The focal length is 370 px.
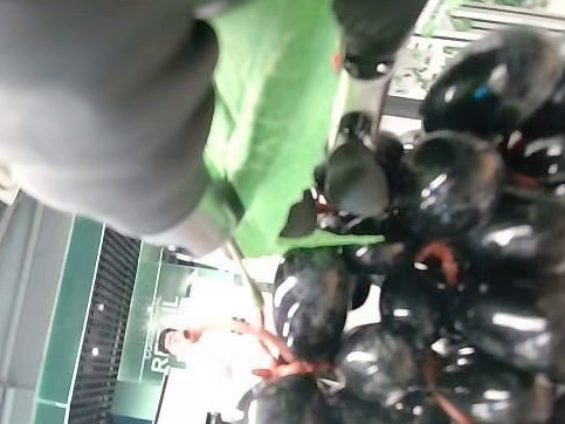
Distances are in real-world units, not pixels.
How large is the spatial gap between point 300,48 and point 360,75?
33mm

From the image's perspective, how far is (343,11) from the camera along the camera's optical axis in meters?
0.089

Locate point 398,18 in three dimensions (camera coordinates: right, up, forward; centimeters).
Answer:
(2.6, 4.4, 9.2)

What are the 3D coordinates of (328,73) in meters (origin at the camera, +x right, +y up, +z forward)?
(0.010, 0.031, 0.087)

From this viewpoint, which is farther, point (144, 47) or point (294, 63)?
point (294, 63)

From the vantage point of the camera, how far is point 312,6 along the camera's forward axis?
76mm

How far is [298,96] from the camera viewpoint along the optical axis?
9.1 cm

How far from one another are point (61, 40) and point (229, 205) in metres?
0.062

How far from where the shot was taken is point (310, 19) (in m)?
0.078

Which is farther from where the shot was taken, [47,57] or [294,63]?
[294,63]

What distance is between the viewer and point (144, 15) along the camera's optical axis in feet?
0.155

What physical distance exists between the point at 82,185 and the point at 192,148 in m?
0.020

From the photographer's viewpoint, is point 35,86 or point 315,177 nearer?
point 35,86

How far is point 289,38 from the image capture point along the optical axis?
0.265 ft

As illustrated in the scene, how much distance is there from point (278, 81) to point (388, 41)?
31 mm

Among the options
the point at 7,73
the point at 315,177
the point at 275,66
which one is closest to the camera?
the point at 7,73

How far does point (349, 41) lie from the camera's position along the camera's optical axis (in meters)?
0.098

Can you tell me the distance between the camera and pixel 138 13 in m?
0.047

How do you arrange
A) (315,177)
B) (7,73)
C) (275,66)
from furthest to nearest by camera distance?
(315,177) → (275,66) → (7,73)

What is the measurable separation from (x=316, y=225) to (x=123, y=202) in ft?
0.205

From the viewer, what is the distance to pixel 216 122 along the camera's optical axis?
9.6 centimetres

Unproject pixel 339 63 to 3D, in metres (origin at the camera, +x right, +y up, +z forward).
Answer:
(0.012, 0.033, 0.088)
